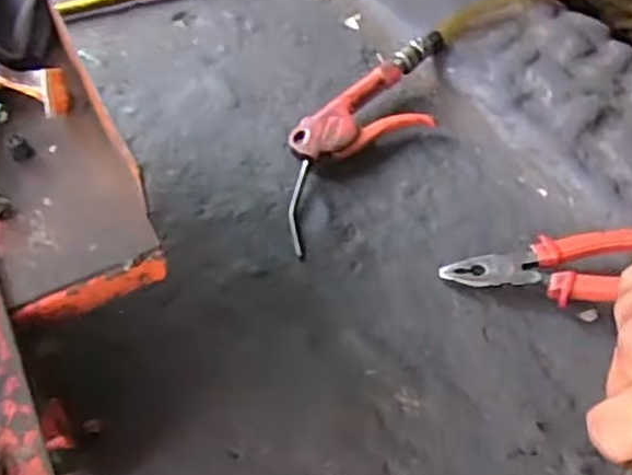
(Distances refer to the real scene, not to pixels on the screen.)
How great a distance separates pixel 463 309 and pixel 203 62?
1.227ft

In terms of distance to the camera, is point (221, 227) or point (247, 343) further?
point (221, 227)

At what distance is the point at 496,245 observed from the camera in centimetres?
59.1

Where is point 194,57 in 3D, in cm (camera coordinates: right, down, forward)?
(-12.8, -18.8, 73.8)

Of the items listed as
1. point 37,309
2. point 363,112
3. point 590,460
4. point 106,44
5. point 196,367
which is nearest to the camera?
point 37,309

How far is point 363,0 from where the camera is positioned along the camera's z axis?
2.538ft

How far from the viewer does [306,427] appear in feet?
1.641

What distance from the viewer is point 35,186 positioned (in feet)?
1.365

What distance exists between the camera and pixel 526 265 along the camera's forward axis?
1.804ft

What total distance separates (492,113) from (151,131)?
0.322 meters

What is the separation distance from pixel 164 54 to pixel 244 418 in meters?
0.421

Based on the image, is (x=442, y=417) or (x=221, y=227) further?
(x=221, y=227)

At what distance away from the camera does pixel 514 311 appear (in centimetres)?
54.9

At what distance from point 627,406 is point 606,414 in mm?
13

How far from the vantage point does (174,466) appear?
0.475m

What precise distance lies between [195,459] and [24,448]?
0.184m

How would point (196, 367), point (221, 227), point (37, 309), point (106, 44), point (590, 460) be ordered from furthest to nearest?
point (106, 44), point (221, 227), point (196, 367), point (590, 460), point (37, 309)

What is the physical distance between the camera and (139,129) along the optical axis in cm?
68.2

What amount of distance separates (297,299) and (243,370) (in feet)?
0.243

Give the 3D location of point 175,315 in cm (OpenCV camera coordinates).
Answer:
(-11.1, 6.2, 55.2)

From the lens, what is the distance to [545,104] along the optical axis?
0.645 metres

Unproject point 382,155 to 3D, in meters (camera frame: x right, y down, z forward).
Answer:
(0.060, -0.074, 0.648)

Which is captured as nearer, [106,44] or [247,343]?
[247,343]
